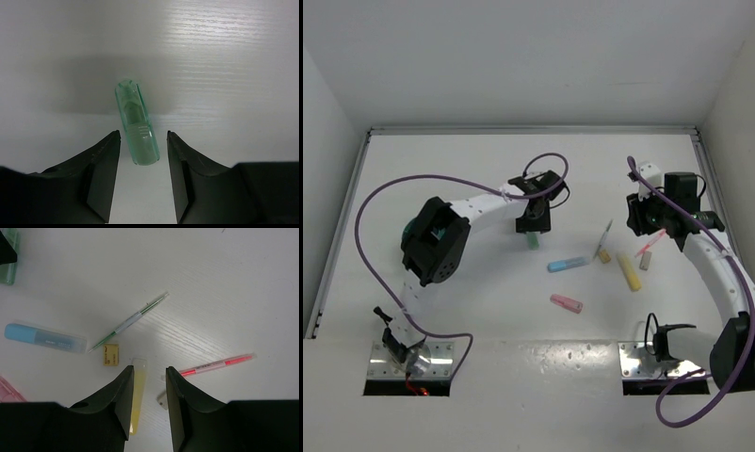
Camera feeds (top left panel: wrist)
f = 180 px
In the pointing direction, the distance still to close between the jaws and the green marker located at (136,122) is 1.4 cm.
